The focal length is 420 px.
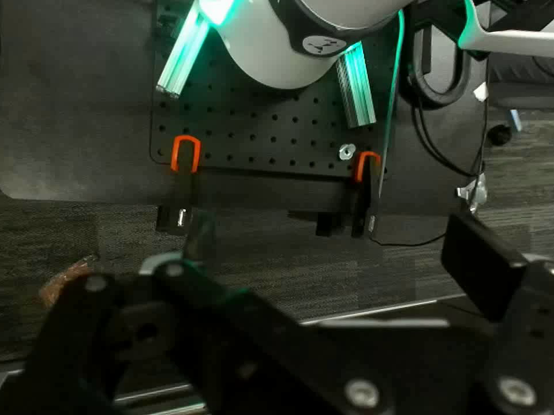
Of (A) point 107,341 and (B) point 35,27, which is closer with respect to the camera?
(A) point 107,341

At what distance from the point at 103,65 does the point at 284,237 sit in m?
1.063

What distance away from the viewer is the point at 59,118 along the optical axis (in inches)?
17.41

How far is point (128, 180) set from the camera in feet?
1.527

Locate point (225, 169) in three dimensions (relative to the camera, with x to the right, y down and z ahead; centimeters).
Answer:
(-6.2, -4.5, 49.8)

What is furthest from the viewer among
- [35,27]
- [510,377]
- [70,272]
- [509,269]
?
[70,272]

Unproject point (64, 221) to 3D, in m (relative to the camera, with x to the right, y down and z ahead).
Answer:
(-0.615, 0.041, 1.197)

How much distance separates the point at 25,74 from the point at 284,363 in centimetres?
47.6

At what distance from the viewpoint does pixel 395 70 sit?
54.2 cm

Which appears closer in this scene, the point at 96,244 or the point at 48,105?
the point at 48,105

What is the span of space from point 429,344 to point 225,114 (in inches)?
16.71

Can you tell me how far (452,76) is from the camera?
0.584m

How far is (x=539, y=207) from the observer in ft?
6.218

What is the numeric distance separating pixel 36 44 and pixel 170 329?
1.449 ft

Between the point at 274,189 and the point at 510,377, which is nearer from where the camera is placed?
the point at 510,377

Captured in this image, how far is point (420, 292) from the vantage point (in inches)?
65.78

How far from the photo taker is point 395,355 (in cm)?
8.7

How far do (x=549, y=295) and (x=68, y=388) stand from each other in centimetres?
10.6

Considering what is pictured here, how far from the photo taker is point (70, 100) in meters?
0.445

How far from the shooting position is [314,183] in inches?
21.22

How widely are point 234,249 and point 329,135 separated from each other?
0.932m

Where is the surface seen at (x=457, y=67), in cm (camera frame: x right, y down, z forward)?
(24.1, -18.8, 58.4)

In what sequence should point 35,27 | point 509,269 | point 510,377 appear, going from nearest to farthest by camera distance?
point 510,377 < point 509,269 < point 35,27
